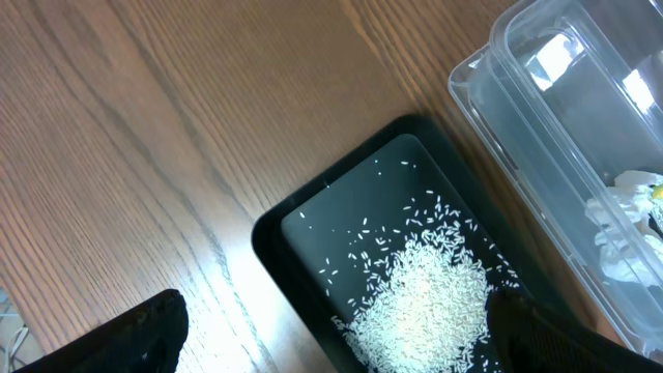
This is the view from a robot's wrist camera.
Input: Should the hand be moved left or right to match up with the black tray seen at (x=307, y=231)?
Output: Left for the black tray seen at (x=307, y=231).
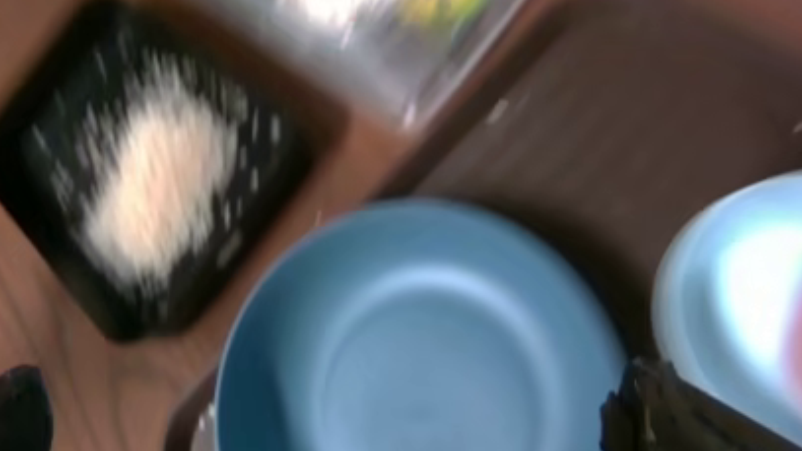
Input: Should the hand be moved left or right to match up with the brown serving tray seen at (x=647, y=109)?
Output: Right for the brown serving tray seen at (x=647, y=109).
